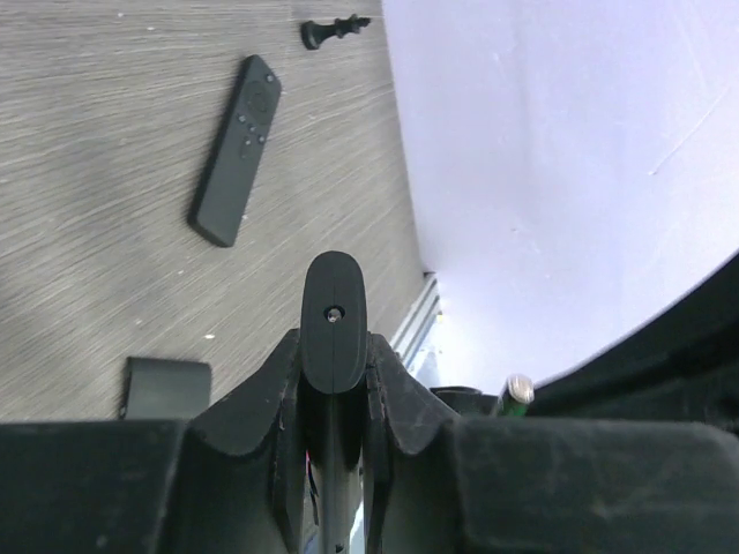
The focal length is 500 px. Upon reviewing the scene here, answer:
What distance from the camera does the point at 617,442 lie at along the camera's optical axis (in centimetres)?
3.4

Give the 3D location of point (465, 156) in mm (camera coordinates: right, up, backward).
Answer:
(133, 169, -705)

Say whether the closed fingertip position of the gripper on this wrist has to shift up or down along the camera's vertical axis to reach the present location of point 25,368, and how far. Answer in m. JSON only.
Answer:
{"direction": "down", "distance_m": 0.025}

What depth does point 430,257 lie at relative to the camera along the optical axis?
0.797m

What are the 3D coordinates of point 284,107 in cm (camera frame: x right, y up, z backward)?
(-7.4, 14.7, -42.9)

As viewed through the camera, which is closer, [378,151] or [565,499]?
[565,499]

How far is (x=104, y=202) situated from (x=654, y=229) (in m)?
0.658

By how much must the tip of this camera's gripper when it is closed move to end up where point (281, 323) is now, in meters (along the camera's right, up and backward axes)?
(-0.064, -0.021, -0.272)

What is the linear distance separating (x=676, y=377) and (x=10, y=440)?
0.195m

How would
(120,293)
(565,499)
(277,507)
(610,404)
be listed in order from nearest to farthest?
(565,499) < (277,507) < (610,404) < (120,293)

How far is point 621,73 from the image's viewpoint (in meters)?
0.606

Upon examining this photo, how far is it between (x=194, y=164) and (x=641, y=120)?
54.7 centimetres

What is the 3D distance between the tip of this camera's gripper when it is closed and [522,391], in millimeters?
82

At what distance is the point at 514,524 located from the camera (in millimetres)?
31

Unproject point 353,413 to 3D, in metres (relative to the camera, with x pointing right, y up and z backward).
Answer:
(-0.003, -0.028, -0.102)

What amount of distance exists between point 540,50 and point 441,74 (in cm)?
12.3

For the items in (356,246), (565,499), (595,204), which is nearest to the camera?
(565,499)

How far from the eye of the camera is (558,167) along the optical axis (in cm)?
67.7

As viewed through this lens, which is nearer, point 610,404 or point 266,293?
point 610,404

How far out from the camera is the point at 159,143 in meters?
0.301

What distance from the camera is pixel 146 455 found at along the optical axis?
3.2cm

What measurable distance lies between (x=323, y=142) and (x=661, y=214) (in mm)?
456

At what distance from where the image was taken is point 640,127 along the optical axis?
2.051 ft

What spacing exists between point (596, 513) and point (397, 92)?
0.706m

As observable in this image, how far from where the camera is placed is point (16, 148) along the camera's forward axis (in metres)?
0.222

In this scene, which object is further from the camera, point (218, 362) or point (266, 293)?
point (266, 293)

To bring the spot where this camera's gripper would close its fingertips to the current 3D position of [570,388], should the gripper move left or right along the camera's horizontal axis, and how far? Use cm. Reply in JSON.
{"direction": "right", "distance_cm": 8.7}
